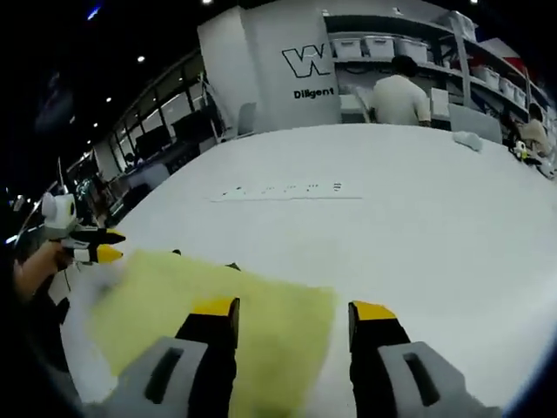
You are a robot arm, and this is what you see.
Query: Please determine whether the point at x=338, y=75 is closer to the camera than the point at x=189, y=84.
Result: Yes.
Query: Could you figure out which of the point at x=239, y=262 and the point at x=231, y=128 is farther away?
Result: The point at x=231, y=128.
Query: Compute the depth of the point at x=159, y=103 in camera coordinates.
Result: 2.70 m.
Query: Which sits further from the lens, the point at x=338, y=215 or the point at x=214, y=202?
Result: The point at x=214, y=202.
Query: how far is the point at x=338, y=75 from the point at x=338, y=215 in real life
Result: 2.35 m.
Query: how far between the point at x=189, y=84 and the point at x=239, y=262
Result: 3.90 m.
